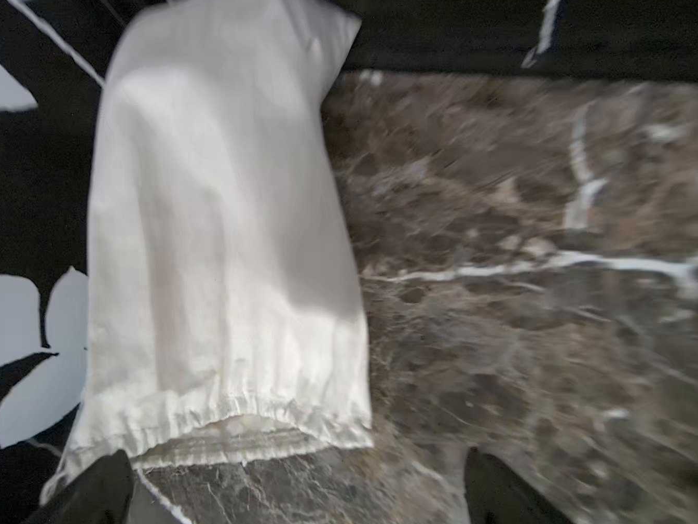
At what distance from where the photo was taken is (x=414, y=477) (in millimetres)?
198

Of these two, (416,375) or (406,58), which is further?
(406,58)

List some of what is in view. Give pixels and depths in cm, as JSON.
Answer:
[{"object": "cream cloth sack", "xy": [220, 212], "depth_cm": 19.0}]

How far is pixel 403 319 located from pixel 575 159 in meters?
0.130

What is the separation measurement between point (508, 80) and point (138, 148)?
0.759 feet

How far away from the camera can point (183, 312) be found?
186mm

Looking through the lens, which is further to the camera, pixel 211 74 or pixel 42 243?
pixel 42 243

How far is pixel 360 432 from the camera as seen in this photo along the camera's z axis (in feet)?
0.597

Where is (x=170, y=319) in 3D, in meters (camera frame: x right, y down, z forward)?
(-0.100, 0.030, 0.181)

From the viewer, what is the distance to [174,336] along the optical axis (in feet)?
0.594

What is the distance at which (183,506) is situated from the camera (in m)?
0.213

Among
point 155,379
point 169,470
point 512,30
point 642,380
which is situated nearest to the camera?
point 155,379

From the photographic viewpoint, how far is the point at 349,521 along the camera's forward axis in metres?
0.197

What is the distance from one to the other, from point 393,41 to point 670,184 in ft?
0.608

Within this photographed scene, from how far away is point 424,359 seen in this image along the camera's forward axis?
0.211 meters

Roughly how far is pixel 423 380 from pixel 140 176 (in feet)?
0.640

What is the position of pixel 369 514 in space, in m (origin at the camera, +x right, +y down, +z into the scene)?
(0.010, 0.133, 0.197)

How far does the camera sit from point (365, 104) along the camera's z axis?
25.9 centimetres
